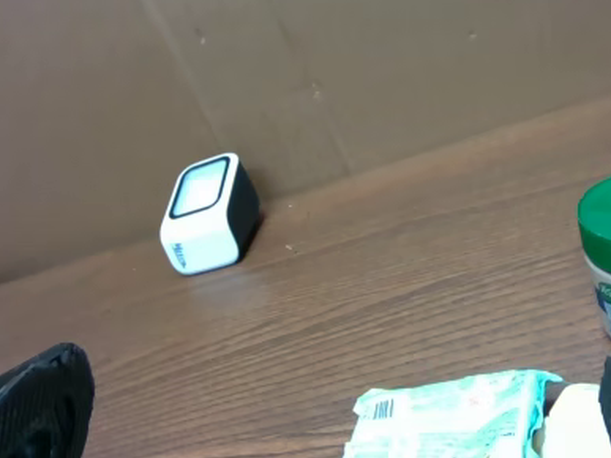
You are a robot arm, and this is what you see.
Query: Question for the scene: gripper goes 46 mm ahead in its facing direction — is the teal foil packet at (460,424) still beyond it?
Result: Yep.
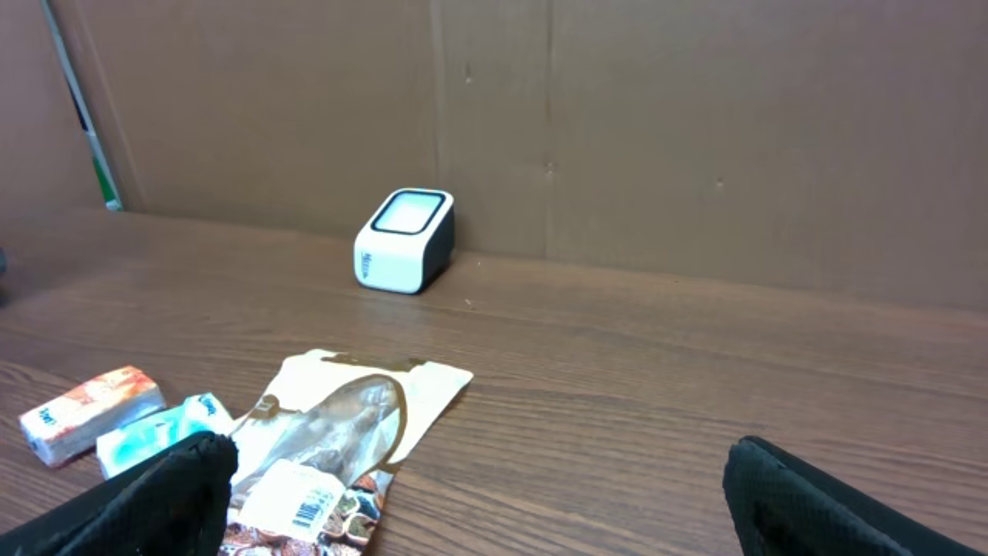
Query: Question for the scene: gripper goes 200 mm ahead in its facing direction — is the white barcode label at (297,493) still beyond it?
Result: Nope.
